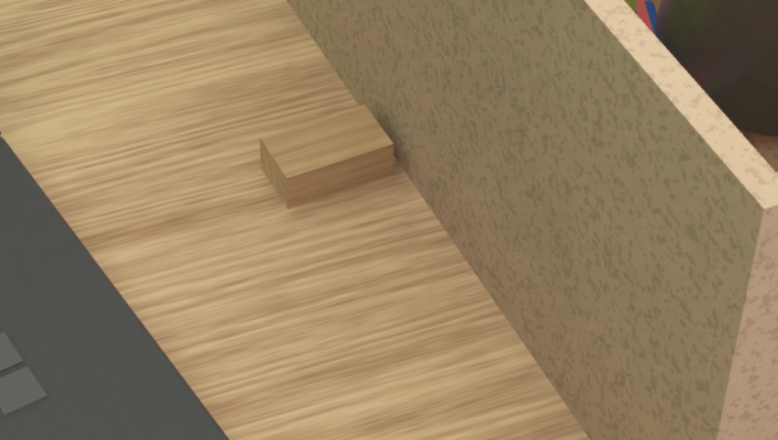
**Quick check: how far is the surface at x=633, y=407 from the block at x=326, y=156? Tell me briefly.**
~181 millimetres

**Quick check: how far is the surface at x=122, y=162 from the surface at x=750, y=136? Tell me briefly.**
~253 millimetres

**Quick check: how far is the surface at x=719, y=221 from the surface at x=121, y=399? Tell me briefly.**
~234 millimetres

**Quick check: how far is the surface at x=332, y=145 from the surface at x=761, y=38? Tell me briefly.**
~169 millimetres

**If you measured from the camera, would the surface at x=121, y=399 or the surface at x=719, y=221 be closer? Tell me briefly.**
It's the surface at x=719, y=221.

